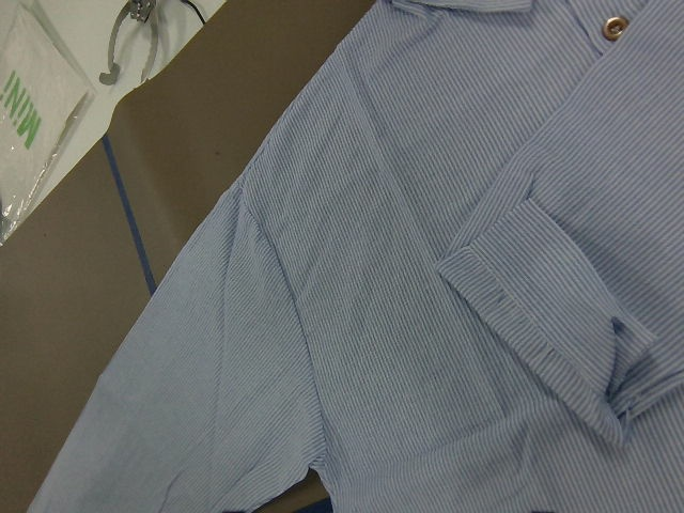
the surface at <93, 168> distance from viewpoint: 50.9 centimeters.
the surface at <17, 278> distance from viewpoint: 56.7 centimeters.
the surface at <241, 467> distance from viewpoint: 37.3 centimeters.
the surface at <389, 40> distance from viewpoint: 34.0 centimeters.
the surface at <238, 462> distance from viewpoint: 37.5 centimeters.
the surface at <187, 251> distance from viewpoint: 42.4 centimeters.
